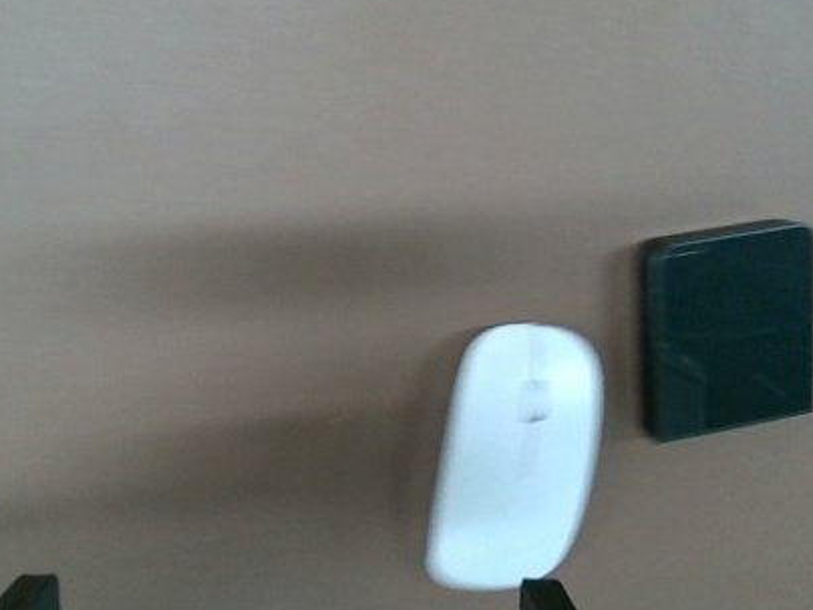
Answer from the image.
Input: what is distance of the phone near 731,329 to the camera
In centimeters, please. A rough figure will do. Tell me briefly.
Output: In this image, the depth of the phone near 731,329 is roughly 32 centimeters.
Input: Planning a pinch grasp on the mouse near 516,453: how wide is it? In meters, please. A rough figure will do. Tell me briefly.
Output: The physical width of the mouse near 516,453 comes out to 0.07 meters.
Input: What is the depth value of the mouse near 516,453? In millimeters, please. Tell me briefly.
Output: The depth of the mouse near 516,453 is 317 millimeters.
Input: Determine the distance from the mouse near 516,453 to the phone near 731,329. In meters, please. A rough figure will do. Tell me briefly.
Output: The phone near 731,329 lies at a distance from the mouse near 516,453 of about 0.10 meters.
